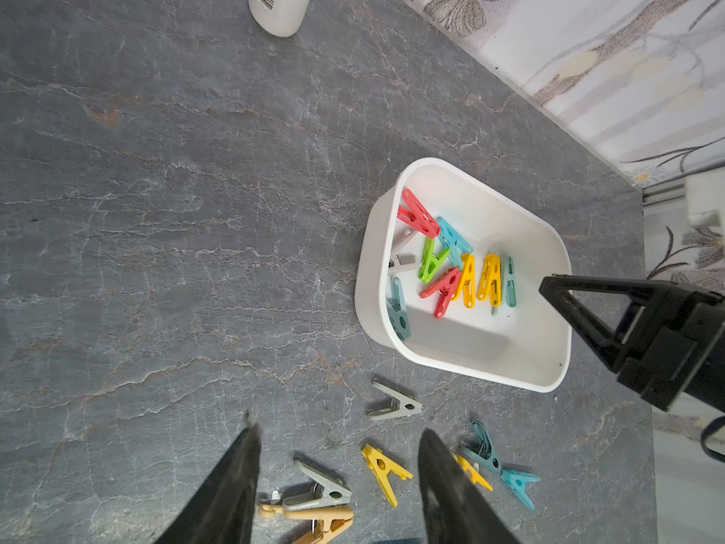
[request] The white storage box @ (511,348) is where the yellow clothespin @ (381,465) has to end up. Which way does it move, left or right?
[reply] right
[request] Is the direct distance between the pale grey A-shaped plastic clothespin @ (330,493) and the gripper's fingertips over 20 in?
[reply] no
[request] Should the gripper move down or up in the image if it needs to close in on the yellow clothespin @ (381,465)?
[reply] down
